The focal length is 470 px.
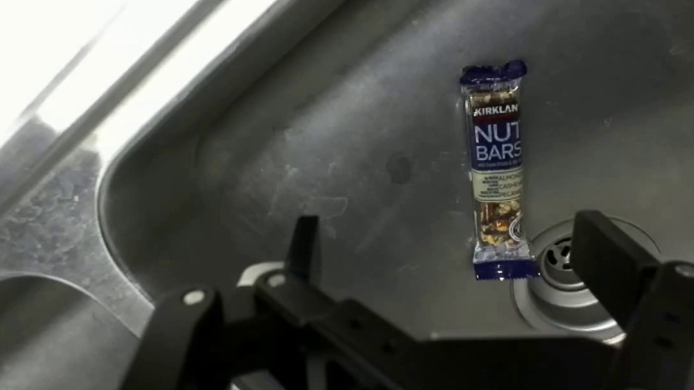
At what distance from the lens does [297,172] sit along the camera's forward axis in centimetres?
34.8

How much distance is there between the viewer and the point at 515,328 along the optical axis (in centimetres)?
38.9

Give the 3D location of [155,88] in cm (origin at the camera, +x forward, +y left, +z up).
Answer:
(21.0, 8.6, 4.8)

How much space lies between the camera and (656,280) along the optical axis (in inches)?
4.11

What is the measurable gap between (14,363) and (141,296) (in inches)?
11.49

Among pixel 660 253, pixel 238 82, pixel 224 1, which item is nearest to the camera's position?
pixel 224 1

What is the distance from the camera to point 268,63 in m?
0.278

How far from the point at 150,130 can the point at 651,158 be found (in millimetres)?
322

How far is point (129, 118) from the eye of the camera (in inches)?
8.54

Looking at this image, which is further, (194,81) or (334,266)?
(334,266)

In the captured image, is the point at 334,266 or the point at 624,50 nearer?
the point at 624,50

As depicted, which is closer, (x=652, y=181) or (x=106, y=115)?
(x=106, y=115)

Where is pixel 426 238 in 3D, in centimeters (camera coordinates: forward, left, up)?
(36.2, -6.1, -3.3)

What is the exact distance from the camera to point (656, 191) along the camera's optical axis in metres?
0.331

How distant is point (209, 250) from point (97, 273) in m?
0.076

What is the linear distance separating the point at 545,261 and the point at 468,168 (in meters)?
0.104

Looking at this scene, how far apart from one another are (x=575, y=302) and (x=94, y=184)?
0.364 metres

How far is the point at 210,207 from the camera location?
0.336 m

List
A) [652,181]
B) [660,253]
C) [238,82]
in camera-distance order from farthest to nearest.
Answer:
[660,253] → [652,181] → [238,82]

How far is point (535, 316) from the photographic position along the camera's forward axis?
1.265ft

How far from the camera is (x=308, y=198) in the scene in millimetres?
355

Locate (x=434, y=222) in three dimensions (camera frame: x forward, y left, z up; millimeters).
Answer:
(356, -66, -21)

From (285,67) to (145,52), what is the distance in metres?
0.122
